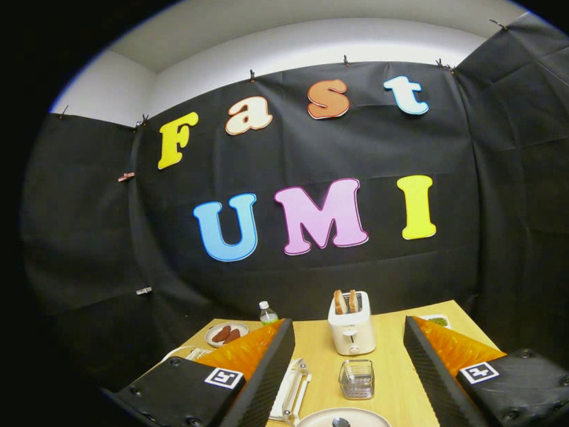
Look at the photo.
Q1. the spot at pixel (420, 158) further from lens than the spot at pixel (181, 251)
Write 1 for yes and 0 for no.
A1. 0

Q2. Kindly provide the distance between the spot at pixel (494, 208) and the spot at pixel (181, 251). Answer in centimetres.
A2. 148.8 cm.

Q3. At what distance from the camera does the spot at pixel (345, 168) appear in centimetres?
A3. 87.1 cm.

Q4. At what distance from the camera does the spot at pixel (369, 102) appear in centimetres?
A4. 86.8 cm.

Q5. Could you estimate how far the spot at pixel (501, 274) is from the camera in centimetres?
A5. 60.4 cm.

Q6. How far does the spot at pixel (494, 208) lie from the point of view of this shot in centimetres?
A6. 66.6 cm.

